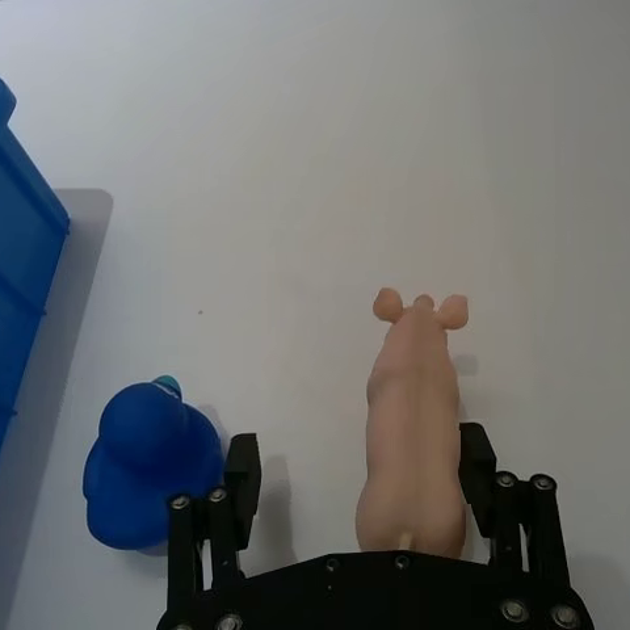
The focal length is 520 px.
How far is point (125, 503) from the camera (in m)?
0.163
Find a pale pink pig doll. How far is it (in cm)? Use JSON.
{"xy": [411, 508], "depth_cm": 13.9}
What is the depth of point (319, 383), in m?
0.209
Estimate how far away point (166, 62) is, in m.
0.334
